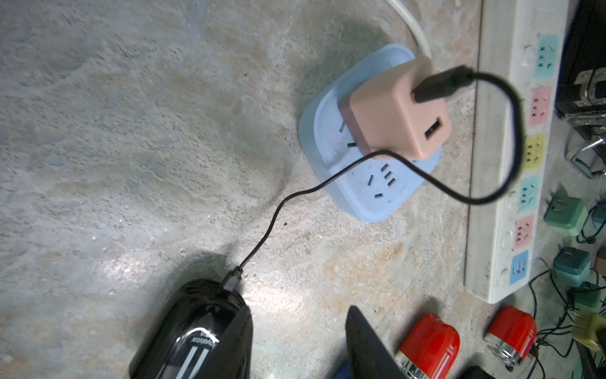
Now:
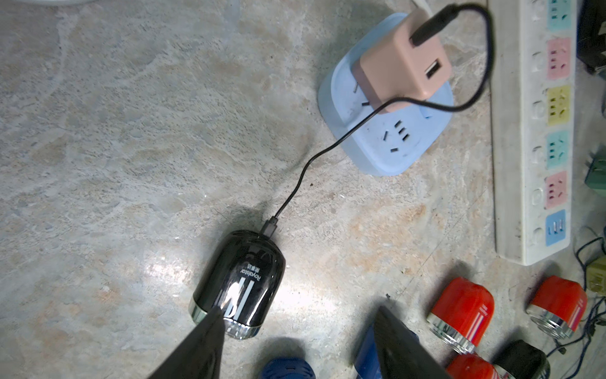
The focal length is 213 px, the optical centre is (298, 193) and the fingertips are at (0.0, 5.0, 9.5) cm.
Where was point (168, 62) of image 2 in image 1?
[105, 69]
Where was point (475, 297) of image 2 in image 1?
[444, 337]
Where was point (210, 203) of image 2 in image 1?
[159, 247]
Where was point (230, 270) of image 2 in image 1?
[178, 338]
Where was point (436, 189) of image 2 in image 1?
[415, 227]
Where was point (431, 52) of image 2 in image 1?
[433, 109]
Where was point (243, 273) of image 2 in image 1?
[195, 342]
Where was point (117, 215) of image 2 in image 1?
[25, 266]
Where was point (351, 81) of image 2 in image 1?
[337, 118]
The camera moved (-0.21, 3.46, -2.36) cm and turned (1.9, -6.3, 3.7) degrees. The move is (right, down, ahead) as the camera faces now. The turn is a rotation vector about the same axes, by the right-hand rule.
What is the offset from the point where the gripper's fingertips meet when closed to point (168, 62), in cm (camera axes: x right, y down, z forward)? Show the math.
Same point in image 1: (105, 69)
Lens distortion: small
Corrected for the turn = (105, 69) rotated by (-1.9, 6.3, -3.7) degrees = (140, 99)
Shift in y = 99 - 62 = 37 px
Pixels from centre = 99 - 193 = -94 px
Depth = (focal length · move down - pixels from centre · move ahead) / shift = (213 · 3.46 - (-94) · (-2.36)) / 37 = (736.98 - 221.84) / 37 = 515.14 / 37 = 13.9 cm
Right of the camera ≈ -8.5 cm
Down from the camera ≈ -8.1 cm
From the fingertips = (right, down, depth) - fingertips = (-8.5, -8.1, 13.9) - (0.0, 5.0, 9.5) = (-8.5, -13.1, 4.4) cm
Between the fingers? no
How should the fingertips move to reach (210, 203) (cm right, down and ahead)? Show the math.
Same point in image 1: (159, 247)
Lens distortion: small
Corrected for the turn = (159, 247) rotated by (-1.9, 6.3, -3.7) degrees = (193, 259)
Shift in y = 259 - 203 = 56 px
Pixels from centre = 259 - 193 = 66 px
Depth = (focal length · move down - pixels from centre · move ahead) / shift = (213 · 3.46 - 66 · (-2.36)) / 56 = (736.98 - (-155.76)) / 56 = 892.74 / 56 = 15.9 cm
Right of the camera = (x - centre x) · depth / focal length = (210 - 298) · 15.9 / 213 = -6.6 cm
Down from the camera = (y - centre y) · depth / focal length = (203 - 193) · 15.9 / 213 = 0.7 cm
From the fingertips = (right, down, depth) - fingertips = (-6.6, 0.7, 15.9) - (0.0, 5.0, 9.5) = (-6.6, -4.3, 6.4) cm
Between the fingers? no
